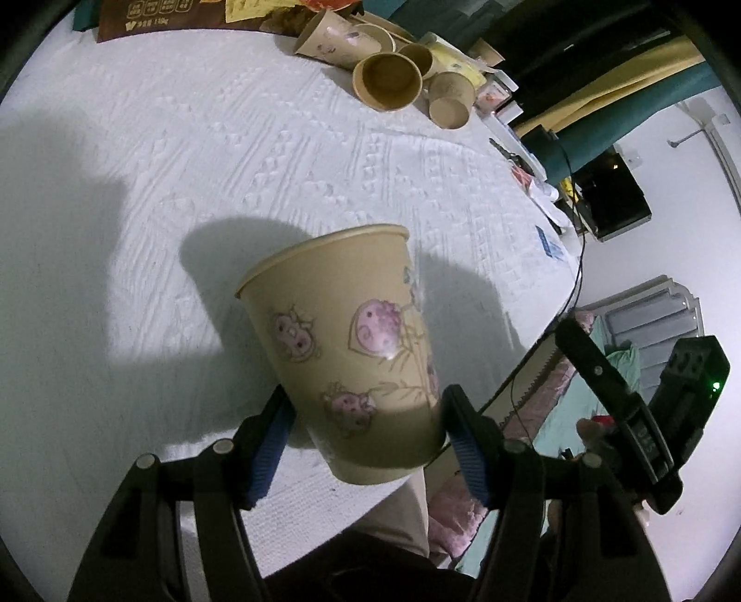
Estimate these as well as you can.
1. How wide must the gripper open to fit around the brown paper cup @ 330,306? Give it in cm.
5.3 cm
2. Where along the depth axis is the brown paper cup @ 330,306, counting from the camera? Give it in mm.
80 mm
